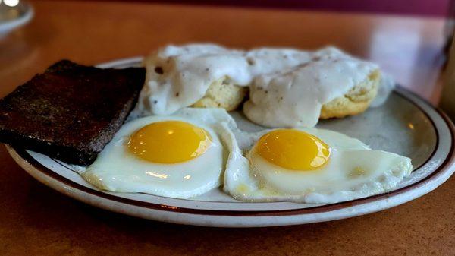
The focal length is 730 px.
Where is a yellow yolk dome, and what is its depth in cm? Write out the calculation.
Position in the image: (169, 142)
Edges: (127, 144), (211, 140)
Size in the image = √((211 - 127)² + (144 - 140)²) = 84 px
Actual size ≈ 4.4 cm
Distance from the camera = focal length · actual size / size in the image = 730 · 4.4 / 84 = 38.2 cm
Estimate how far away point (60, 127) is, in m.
0.38
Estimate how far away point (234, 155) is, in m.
0.38
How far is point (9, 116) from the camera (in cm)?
38.2
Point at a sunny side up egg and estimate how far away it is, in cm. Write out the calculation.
Position in the image: (312, 168)
Edges: (227, 171), (412, 168)
Size in the image = √((412 - 227)² + (171 - 168)²) = 185 px
Actual size ≈ 9.4 cm
Distance from the camera = focal length · actual size / size in the image = 730 · 9.4 / 185 = 37.1 cm
